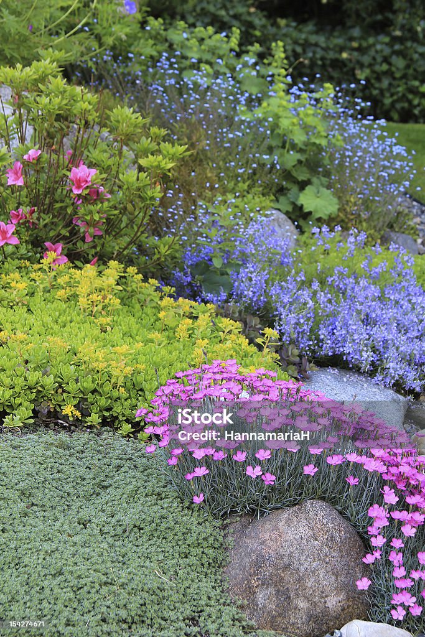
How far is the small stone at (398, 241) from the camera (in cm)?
690.2
